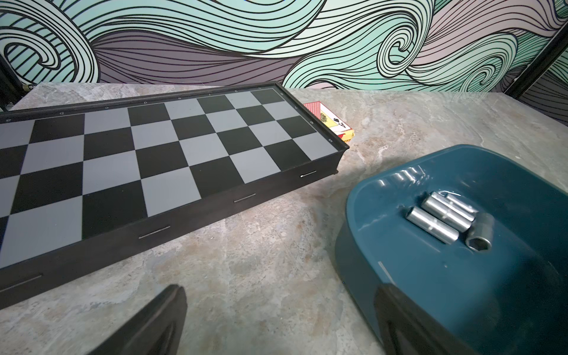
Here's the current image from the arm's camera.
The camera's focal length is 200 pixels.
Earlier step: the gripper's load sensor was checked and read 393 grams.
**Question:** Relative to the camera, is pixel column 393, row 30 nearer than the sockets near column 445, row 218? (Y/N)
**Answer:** N

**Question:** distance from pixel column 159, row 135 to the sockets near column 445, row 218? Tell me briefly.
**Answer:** Straight line: 0.337 m.

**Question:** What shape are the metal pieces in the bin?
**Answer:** Cylindrical

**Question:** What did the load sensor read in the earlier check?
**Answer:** 393 grams

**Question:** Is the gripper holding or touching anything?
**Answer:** No, its fingers are open and nothing is between them.

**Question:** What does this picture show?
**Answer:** A checkered board and a blue bin with a few metal cylinders in it sit on a stone-look surface, with a wavy patterned backdrop behind and two dark gripper fingers in front.

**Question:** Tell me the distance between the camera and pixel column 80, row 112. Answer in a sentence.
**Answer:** Its depth is about 0.220 m.

